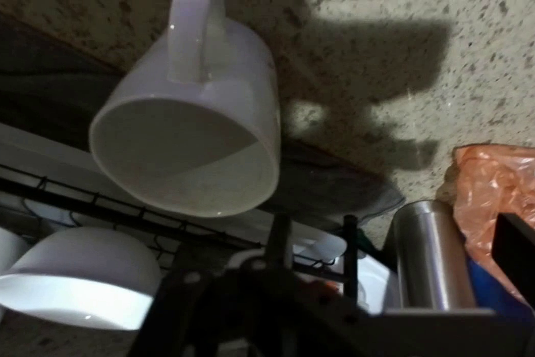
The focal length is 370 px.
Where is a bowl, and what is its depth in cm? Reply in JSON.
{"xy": [79, 275], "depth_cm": 30.0}
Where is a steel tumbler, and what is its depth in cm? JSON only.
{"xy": [433, 250], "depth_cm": 38.7}
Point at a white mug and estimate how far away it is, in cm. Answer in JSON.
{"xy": [221, 76], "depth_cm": 20.1}
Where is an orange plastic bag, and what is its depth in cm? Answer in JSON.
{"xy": [532, 174], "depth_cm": 34.5}
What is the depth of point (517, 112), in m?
0.312
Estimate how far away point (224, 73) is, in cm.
20.4
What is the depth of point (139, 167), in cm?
24.4
